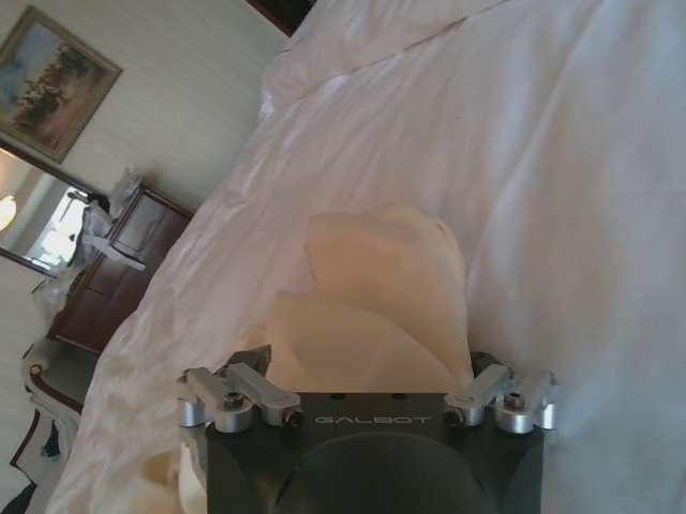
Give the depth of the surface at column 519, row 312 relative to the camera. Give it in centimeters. 18.8 centimeters.
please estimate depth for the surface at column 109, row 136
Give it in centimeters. Approximately 302.8 centimeters.
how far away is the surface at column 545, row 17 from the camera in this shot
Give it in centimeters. That's 27.4 centimeters.
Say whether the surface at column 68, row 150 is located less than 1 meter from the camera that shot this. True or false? False
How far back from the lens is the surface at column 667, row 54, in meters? 0.187 meters from the camera.
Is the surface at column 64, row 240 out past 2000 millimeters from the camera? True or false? True
